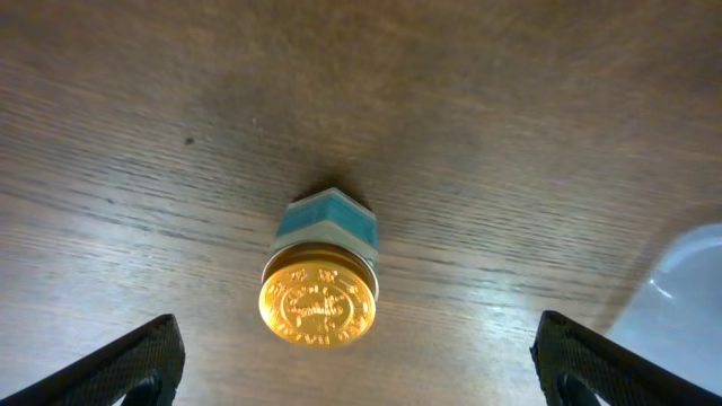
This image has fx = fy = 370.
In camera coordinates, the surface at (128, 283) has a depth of 182 millimeters.
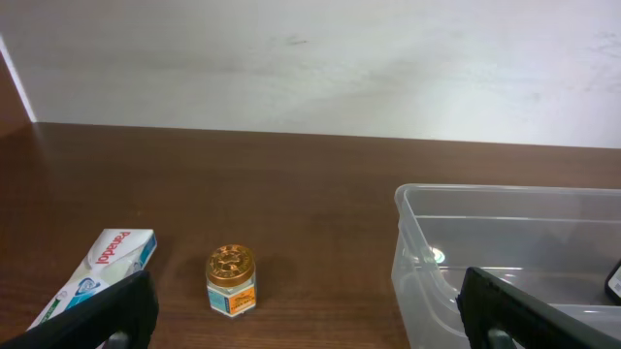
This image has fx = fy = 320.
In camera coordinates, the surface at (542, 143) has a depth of 635 millimeters.
